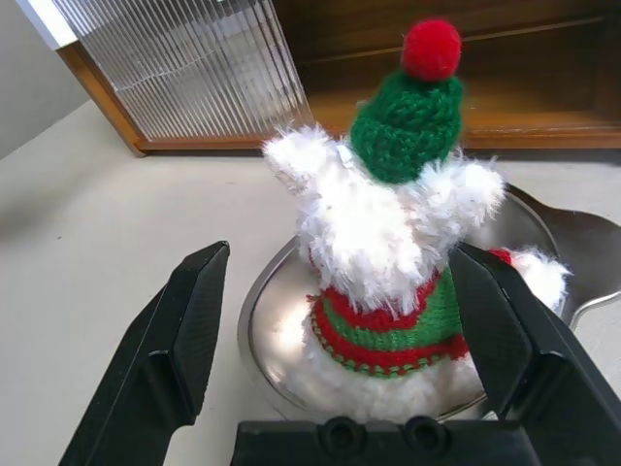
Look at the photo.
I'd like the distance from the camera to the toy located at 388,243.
11.9 centimetres

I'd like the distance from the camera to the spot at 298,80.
28.7 centimetres

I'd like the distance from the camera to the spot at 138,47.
32.7 centimetres

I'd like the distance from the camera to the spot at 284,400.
15.7 centimetres

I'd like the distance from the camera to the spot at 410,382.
14.1 centimetres

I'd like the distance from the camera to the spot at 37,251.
38.1 centimetres

